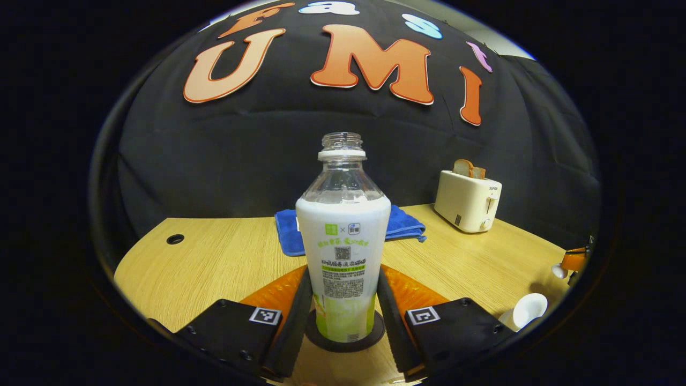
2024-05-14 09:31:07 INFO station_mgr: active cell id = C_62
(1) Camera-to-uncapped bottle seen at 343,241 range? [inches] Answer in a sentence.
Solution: The z-distance from the camera to the uncapped bottle seen at 343,241 is 3.6 in.
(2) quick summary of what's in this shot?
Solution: A fisheye view of a gripper around an open plastic bottle on a wooden table, with a blue cloth, a toaster holding bread and a white cup nearby, and big letters on a black backdrop.
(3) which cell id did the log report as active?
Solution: C_62
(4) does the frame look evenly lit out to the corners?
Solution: No, the middle is well lit but the corners are black outside the fisheye circle.
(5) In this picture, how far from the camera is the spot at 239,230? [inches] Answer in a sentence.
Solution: The range from the camera to the spot at 239,230 is 15.1 in.
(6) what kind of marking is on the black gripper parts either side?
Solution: black and white square fiducial-style tags
